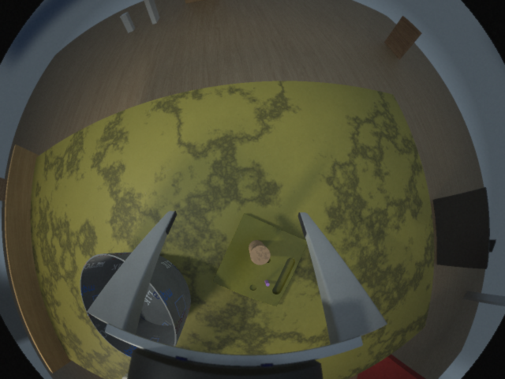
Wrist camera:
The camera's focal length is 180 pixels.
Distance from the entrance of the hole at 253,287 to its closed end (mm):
3
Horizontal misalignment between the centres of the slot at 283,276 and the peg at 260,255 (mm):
62
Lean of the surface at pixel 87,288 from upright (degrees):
4
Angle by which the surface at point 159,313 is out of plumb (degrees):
90
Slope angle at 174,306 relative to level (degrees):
86
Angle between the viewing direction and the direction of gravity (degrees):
11
